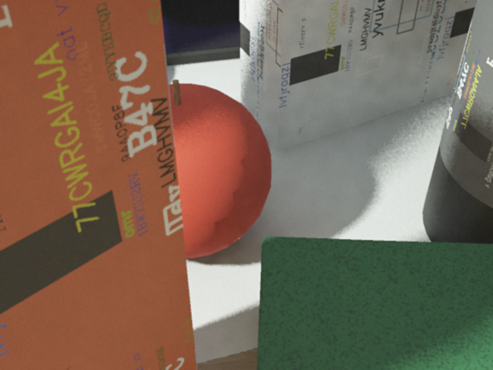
Guess how far the spot at pixel 156,348 is from the lens. Tell me briefly.

Estimated at 173 millimetres.

Guess how far the spot at pixel 147,359 is from the lens. Tell me briefly.

173 millimetres or so.

How much further from the lens than the spot at pixel 19,143 is the spot at pixel 275,353? Tell me briefly.

89 millimetres farther.

Between the spot at pixel 340,347 and the spot at pixel 209,224, how much farther out is the latter? Tell me briefly.

Around 39 millimetres deeper.

What is the direct line distance between the spot at pixel 156,348 and the spot at pixel 147,359? Tell me briefly.

roughly 4 millimetres

Please estimate how far the spot at pixel 340,347 lies from the spot at pixel 209,224. Tell me briefly.

That's roughly 68 millimetres.

If you measured straight from the spot at pixel 19,143 to the spot at pixel 275,353 with a ruler, what would you get? Tell me briefly.

About 117 millimetres, straight-line.

depth from camera for the spot at pixel 230,265
Tell me briefly.

Around 271 millimetres.

